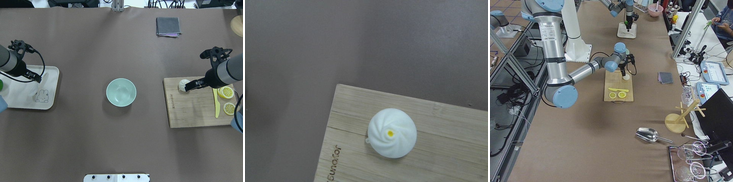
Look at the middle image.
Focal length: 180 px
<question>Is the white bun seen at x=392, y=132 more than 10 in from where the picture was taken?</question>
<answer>no</answer>
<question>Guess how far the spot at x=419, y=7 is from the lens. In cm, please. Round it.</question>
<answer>approx. 27 cm</answer>
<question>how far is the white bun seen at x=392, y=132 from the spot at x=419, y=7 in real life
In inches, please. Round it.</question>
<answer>approx. 8 in</answer>
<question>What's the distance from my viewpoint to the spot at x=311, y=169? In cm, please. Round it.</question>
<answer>approx. 26 cm</answer>
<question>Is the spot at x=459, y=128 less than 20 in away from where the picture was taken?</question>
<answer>yes</answer>
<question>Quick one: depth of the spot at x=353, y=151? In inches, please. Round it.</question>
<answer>approx. 9 in</answer>
